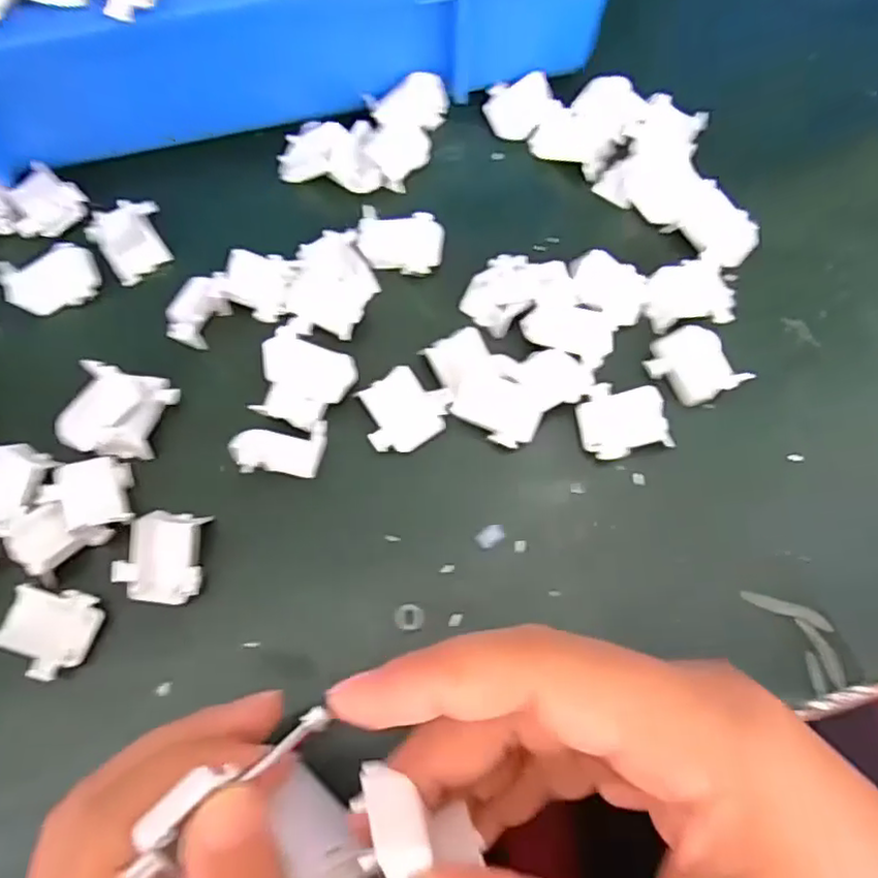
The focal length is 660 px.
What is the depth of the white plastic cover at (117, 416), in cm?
26.1
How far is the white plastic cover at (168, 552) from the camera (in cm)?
24.3
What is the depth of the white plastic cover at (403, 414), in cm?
25.9
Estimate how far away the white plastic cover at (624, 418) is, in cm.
25.8
